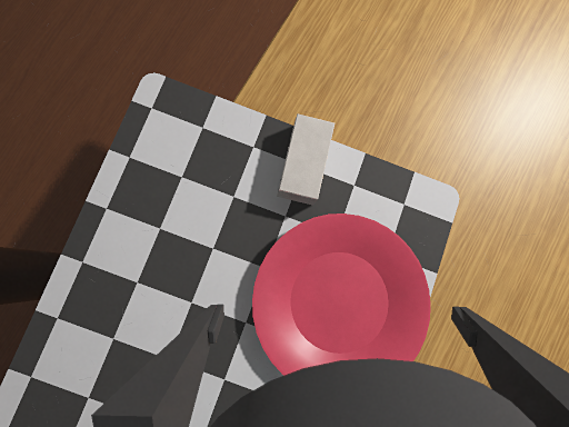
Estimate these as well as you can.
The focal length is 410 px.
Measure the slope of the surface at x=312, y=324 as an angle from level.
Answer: ~0 deg
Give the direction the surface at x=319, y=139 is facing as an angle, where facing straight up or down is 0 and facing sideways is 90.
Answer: ~0 deg
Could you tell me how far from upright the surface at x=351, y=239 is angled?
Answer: ~68 deg
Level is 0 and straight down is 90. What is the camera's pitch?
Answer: ~81 deg
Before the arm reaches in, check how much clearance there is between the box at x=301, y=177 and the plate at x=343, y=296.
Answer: ~0.6 inches
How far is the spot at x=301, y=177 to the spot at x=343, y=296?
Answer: ~5.1 inches
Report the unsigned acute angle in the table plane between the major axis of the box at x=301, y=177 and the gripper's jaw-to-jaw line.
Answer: ~77 deg
